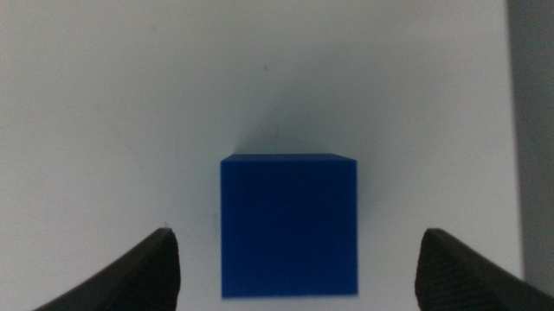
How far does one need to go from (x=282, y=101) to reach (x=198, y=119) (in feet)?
0.14

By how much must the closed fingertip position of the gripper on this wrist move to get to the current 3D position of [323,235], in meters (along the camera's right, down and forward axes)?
(0.009, -0.004, 0.016)

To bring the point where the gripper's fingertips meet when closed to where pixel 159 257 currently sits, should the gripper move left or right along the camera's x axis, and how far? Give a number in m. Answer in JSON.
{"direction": "left", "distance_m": 0.037}

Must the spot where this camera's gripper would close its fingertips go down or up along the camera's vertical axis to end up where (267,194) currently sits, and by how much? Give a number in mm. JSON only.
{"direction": "up", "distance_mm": 18}

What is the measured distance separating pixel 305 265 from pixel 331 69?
3.88 inches

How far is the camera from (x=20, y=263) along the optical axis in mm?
190

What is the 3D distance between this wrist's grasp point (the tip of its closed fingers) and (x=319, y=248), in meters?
0.02

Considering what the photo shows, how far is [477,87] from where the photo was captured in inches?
7.60

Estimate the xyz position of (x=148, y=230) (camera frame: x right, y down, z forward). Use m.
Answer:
(-0.063, 0.037, 0.191)

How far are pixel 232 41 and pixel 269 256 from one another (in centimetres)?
10.6

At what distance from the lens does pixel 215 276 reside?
193 millimetres

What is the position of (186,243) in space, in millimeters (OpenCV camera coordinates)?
(-44, 43, 192)

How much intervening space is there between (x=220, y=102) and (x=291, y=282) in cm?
9.4

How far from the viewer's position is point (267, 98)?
19.0 cm

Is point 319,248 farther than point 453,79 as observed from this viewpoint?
No

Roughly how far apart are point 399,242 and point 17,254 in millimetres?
186

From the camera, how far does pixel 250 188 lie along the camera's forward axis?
13.5cm

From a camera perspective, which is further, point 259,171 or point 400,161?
point 400,161

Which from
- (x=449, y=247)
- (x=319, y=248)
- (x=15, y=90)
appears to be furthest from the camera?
(x=15, y=90)

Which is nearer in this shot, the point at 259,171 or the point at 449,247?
the point at 449,247

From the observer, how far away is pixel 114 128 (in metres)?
0.19

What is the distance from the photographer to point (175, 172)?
7.49 inches

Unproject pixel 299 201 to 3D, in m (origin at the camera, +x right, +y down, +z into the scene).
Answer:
(0.008, 0.016, 0.135)

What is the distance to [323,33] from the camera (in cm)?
19.0

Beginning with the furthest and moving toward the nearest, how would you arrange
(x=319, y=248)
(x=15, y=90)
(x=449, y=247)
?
(x=15, y=90), (x=319, y=248), (x=449, y=247)

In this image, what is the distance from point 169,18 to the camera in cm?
18.7

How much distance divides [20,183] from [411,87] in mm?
194
